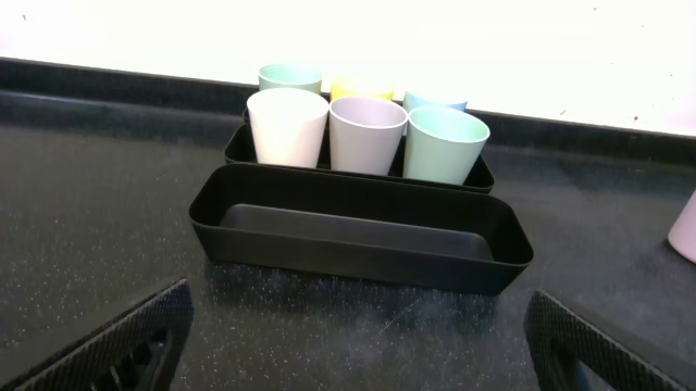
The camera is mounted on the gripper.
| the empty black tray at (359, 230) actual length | 28.7 cm |
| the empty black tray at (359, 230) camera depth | 35.4 cm |
